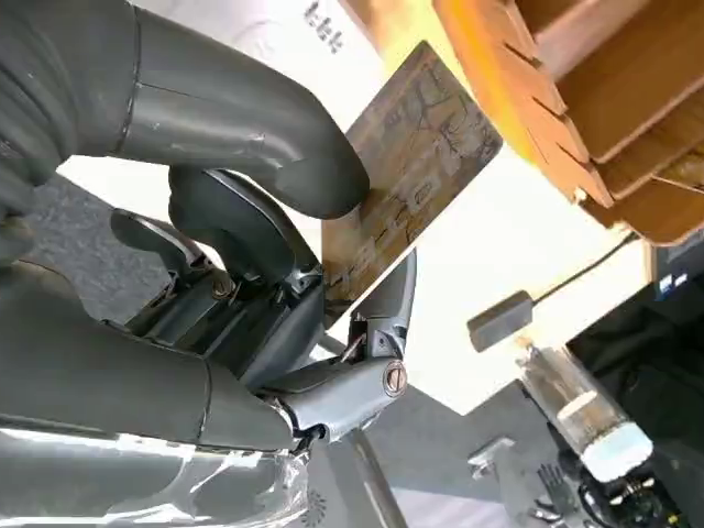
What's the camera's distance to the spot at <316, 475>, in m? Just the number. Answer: 1.397
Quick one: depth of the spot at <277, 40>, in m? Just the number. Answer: 0.243
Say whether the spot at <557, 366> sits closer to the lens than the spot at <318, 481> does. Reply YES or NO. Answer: YES.
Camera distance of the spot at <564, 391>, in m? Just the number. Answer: 0.502
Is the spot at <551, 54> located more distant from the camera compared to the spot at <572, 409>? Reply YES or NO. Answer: NO.
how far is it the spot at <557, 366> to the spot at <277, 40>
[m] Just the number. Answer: 0.447
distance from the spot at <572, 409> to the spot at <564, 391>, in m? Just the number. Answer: 0.022
